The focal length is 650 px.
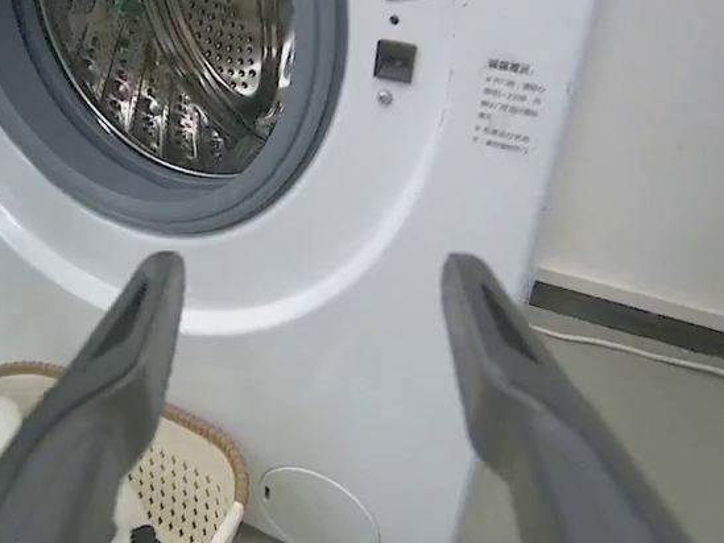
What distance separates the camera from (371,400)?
1.525 feet

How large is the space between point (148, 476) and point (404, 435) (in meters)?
0.27

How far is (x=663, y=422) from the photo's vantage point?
82.8 cm

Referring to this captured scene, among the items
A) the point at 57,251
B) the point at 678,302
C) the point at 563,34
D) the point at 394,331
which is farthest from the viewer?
the point at 678,302

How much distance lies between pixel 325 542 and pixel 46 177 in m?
0.40

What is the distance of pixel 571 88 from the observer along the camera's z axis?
0.32 meters

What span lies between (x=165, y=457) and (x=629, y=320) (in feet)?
2.18

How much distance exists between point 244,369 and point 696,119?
0.62 meters

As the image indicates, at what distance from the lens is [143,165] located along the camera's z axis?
547mm

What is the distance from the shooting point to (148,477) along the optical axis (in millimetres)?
596

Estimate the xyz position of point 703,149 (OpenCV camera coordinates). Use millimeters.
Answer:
(404, -147, 804)

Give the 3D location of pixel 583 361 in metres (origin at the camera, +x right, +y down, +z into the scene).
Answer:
(0.293, 0.119, 0.907)

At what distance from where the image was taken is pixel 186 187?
52.1cm

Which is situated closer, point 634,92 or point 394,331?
point 394,331

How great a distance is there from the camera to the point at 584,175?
0.87 meters

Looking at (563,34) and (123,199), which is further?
(123,199)

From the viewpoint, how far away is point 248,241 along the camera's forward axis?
46.0 cm

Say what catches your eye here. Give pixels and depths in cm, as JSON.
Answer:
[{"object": "machine", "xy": [297, 319], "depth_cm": 45.3}]
